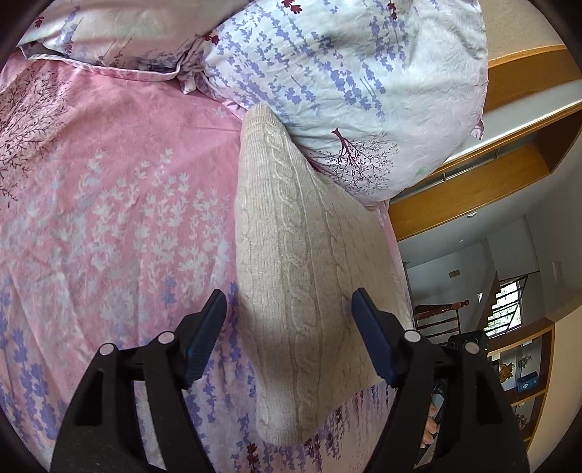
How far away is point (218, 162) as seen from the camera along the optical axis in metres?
0.164

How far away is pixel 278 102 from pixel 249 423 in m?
0.257

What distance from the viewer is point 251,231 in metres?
0.132

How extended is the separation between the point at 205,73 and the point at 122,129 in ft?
0.318

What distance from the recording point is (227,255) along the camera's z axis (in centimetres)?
14.6

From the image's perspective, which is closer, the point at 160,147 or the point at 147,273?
the point at 147,273

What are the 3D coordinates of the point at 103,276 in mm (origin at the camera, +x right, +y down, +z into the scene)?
(-92, 19, 81)

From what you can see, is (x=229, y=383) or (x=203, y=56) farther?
(x=203, y=56)

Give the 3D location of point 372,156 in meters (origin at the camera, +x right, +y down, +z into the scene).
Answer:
(0.104, -0.103, 0.255)

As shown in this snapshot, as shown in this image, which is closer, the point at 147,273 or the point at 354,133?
the point at 147,273

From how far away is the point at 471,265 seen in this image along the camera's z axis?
2775 mm

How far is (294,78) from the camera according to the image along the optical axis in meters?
0.158

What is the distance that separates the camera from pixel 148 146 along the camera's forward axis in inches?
4.66

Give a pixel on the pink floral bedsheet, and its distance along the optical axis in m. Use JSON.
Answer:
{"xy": [108, 203], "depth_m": 0.092}

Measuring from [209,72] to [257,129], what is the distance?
75mm

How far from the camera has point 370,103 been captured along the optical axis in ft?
0.609

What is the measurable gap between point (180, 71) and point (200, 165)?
0.323 ft

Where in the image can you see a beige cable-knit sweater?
(301, 262)

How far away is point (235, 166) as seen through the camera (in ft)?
0.580

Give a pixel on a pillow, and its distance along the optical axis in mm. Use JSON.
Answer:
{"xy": [346, 91], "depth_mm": 172}
